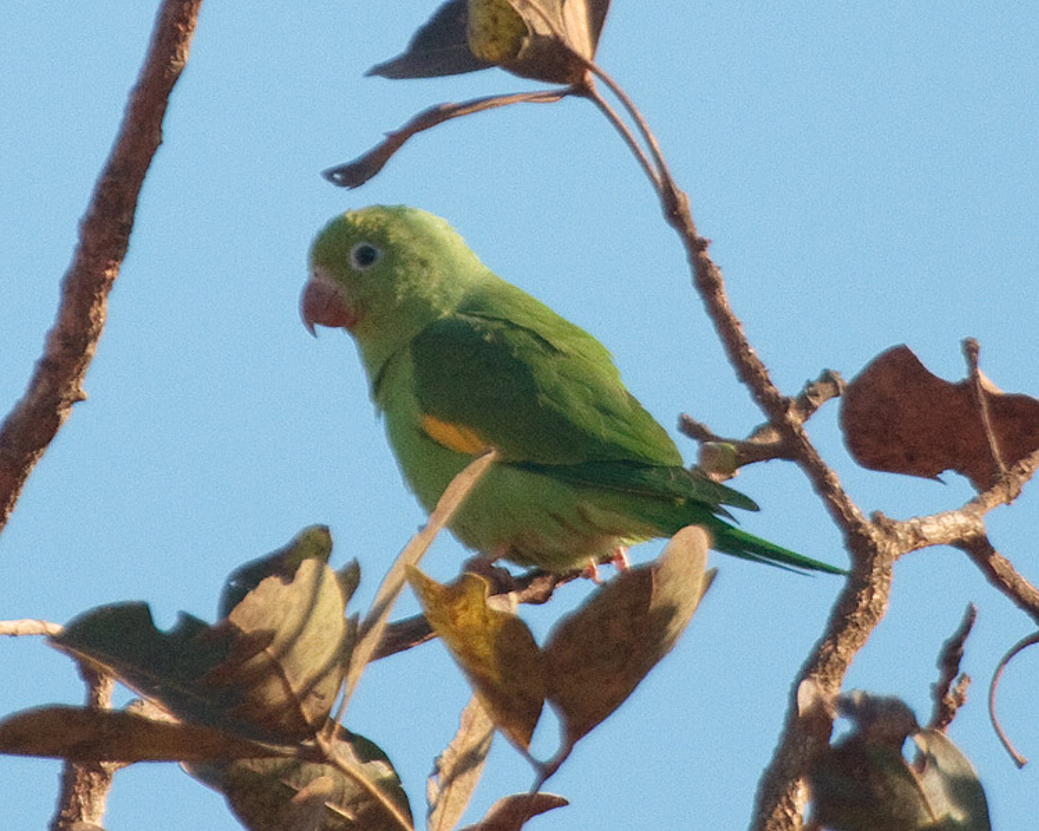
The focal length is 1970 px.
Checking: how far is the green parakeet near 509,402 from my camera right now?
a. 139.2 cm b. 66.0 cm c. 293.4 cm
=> b.
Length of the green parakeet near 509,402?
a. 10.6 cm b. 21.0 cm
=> b.
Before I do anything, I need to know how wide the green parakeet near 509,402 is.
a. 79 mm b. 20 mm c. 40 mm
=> a.
